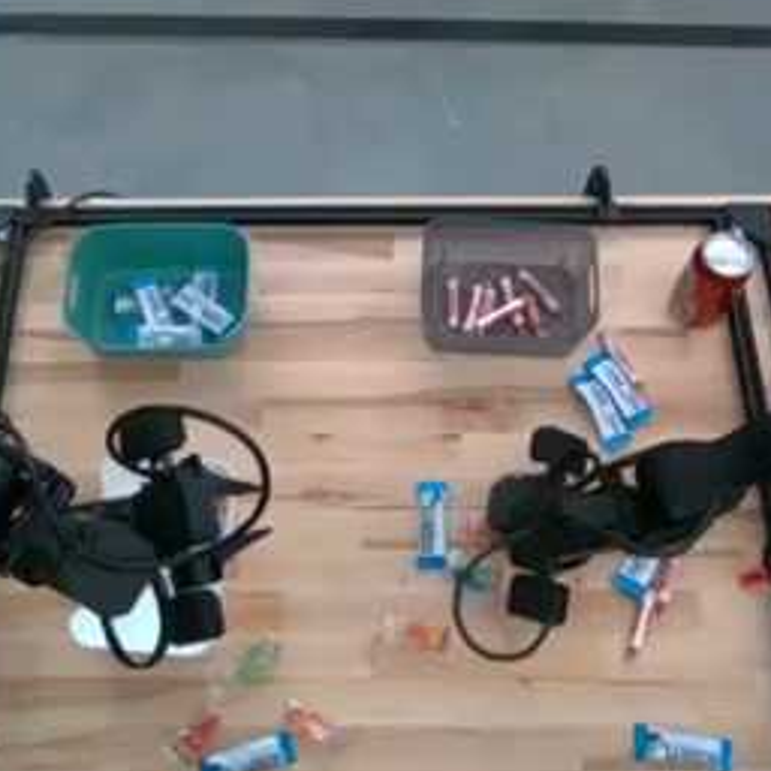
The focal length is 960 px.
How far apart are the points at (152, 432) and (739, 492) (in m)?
0.469
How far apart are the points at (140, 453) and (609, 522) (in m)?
0.390
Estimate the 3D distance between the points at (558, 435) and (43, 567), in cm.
51.1
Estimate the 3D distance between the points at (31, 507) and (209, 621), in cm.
16.4
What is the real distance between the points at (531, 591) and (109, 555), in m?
0.416
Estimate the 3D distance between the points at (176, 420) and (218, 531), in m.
0.106
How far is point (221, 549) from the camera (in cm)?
76.3
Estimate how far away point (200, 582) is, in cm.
74.7
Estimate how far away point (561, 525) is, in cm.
77.9
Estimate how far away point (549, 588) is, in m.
0.890
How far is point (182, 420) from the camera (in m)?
0.769
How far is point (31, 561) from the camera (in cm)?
65.8
